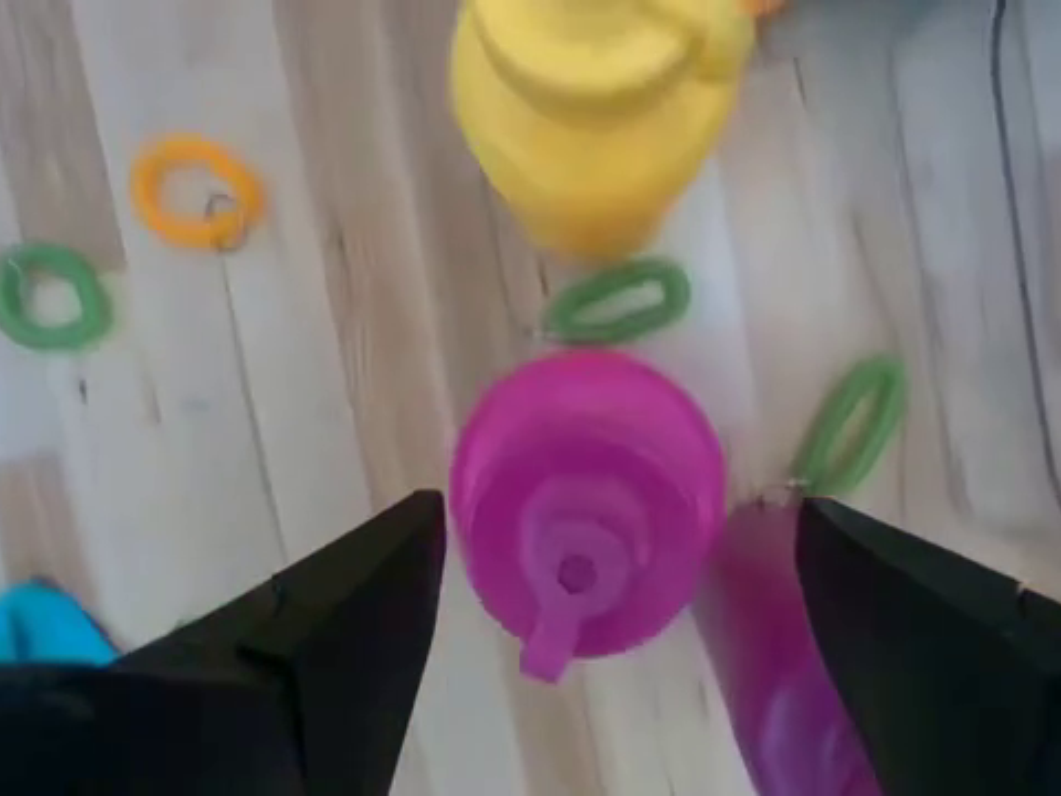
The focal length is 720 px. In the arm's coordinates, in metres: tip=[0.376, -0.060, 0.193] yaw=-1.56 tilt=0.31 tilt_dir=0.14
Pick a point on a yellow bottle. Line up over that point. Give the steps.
Yellow bottle: pixel (591, 78)
Going straight down, the gripper lands at: (619, 500)
Error right in the picture ≈ -0.005 m
Error up in the picture ≈ 0.076 m
Picture right, in the arm's axes = (cos(yaw), sin(yaw)) = (cos(-1.56), sin(-1.56)) = (0.011, -1.000)
Picture up, in the arm's axes = (-sin(yaw), cos(yaw)) = (1.000, 0.011)
Move = error right × picture right + error up × picture up = -0.005 × (0.011, -1.000) + 0.076 × (1.000, 0.011) = (0.076, 0.006) m
New position = tip + move = (0.376, -0.060) + (0.076, 0.006) = (0.452, -0.054) m
Distance to move = √(0.076² + 0.006²) = 0.076 m
Lined up before the move (within 0.02 m)? 0.076 ≥ 0.02, so no
